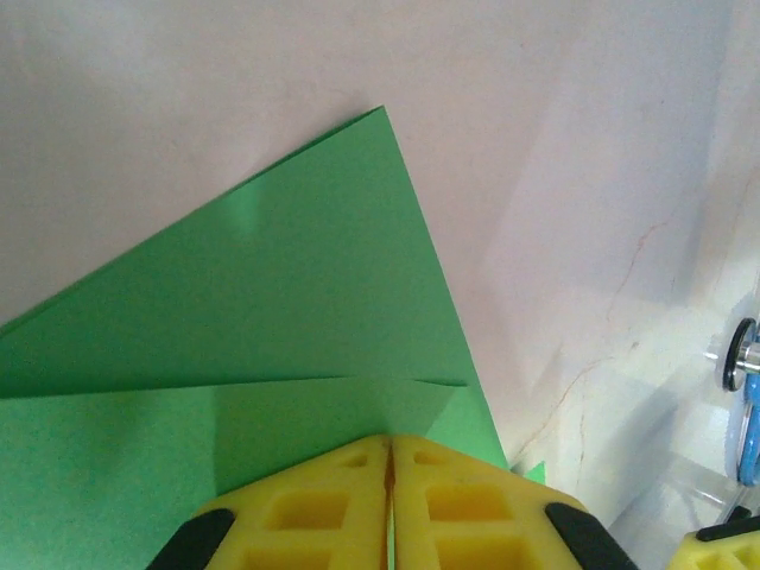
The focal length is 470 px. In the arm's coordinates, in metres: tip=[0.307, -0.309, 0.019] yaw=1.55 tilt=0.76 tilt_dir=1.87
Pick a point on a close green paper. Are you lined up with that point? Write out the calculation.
Close green paper: pixel (304, 276)
Spot straight below the gripper: (383, 454)
Error right in the image: about -0.017 m
Error up in the image: about 0.041 m
Image right, in the arm's axes = (cos(yaw), sin(yaw)) = (cos(1.55), sin(1.55)) = (0.021, 1.000)
Image up, in the arm's axes = (-sin(yaw), cos(yaw)) = (-1.000, 0.021)
Move = error right * image right + error up * image up = -0.017 * (0.021, 1.000) + 0.041 * (-1.000, 0.021) = (-0.041, -0.016) m
New position = tip + move = (0.307, -0.309) + (-0.041, -0.016) = (0.266, -0.325) m
Distance to move = sqrt((-0.041)^2 + (-0.016)^2) = 0.044 m
Lined up (within 0.02 m)? 0.044 >= 0.02, so no
